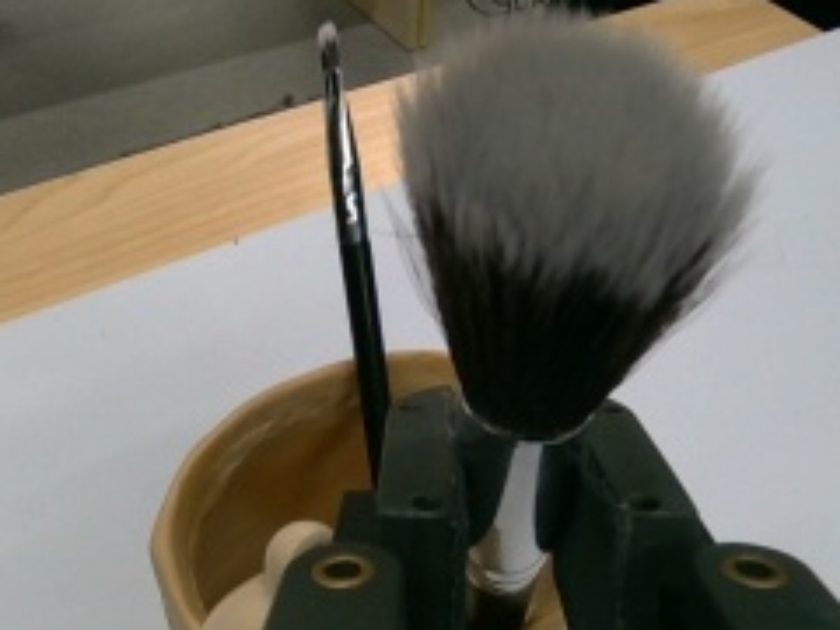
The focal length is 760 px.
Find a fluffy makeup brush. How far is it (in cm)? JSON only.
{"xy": [579, 187], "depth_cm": 6.5}
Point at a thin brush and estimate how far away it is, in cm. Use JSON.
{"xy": [372, 383], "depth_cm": 14.4}
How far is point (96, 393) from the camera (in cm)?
23.4
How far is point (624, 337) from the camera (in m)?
0.071
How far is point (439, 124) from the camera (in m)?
0.067
